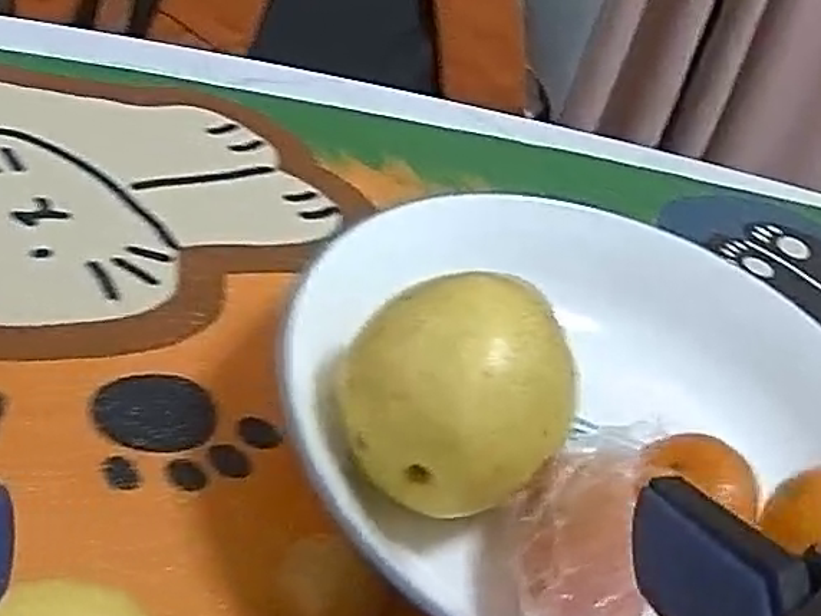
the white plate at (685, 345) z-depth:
35.7 cm.
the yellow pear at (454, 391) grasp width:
6.2 cm.
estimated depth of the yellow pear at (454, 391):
25.4 cm.
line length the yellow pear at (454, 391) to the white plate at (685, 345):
14.0 cm.
